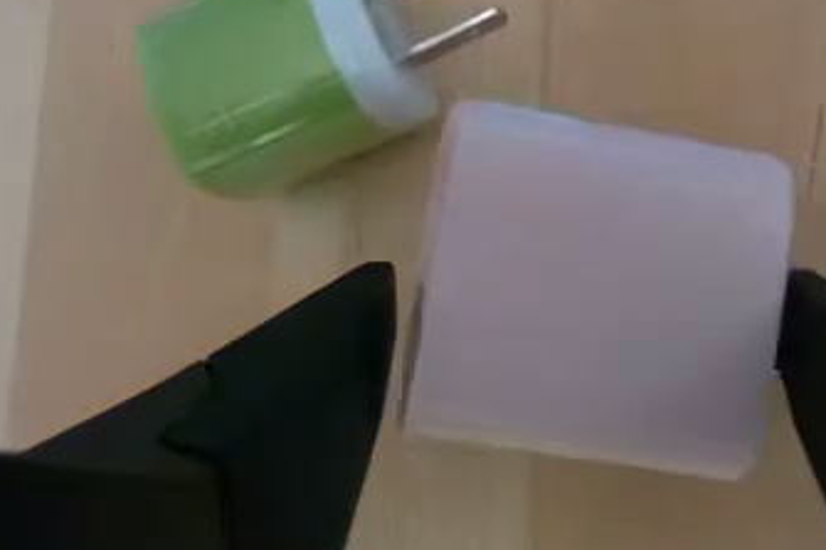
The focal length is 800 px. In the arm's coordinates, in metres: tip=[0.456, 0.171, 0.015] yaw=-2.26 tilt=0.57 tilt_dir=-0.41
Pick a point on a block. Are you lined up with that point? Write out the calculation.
Block: pixel (600, 282)
Going straight down, the gripper lands at: (581, 299)
Offset right in the image ≈ 0.004 m
Offset up in the image ≈ 0.002 m
Image right, in the arm's axes = (cos(yaw), sin(yaw)) = (cos(-2.26), sin(-2.26)) = (-0.636, -0.772)
Image up, in the arm's axes = (-sin(yaw), cos(yaw)) = (0.772, -0.636)
Move = offset right * image right + offset up * image up = 0.004 * (-0.636, -0.772) + 0.002 * (0.772, -0.636) = (-0.001, -0.004) m
Goal = tip + move = (0.456, 0.171) + (-0.001, -0.004) = (0.455, 0.167) m
Length of the move = sqrt((-0.001)^2 + (-0.004)^2) = 0.004 m
Lined up (within 0.02 m)? 0.004 < 0.02, so yes
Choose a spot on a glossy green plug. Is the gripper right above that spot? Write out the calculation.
Glossy green plug: pixel (267, 77)
Going straight down, the gripper lands at: (581, 299)
Offset right in the image ≈ -0.041 m
Offset up in the image ≈ 0.030 m
Image right, in the arm's axes = (cos(yaw), sin(yaw)) = (cos(-2.26), sin(-2.26)) = (-0.636, -0.772)
Image up, in the arm's axes = (-sin(yaw), cos(yaw)) = (0.772, -0.636)
Move = offset right * image right + offset up * image up = -0.041 * (-0.636, -0.772) + 0.030 * (0.772, -0.636) = (0.049, 0.013) m
Goal = tip + move = (0.456, 0.171) + (0.049, 0.013) = (0.505, 0.184) m
Length of the move = sqrt(0.049^2 + 0.013^2) = 0.051 m
Lined up (within 0.02 m)? 0.051 >= 0.02, so no
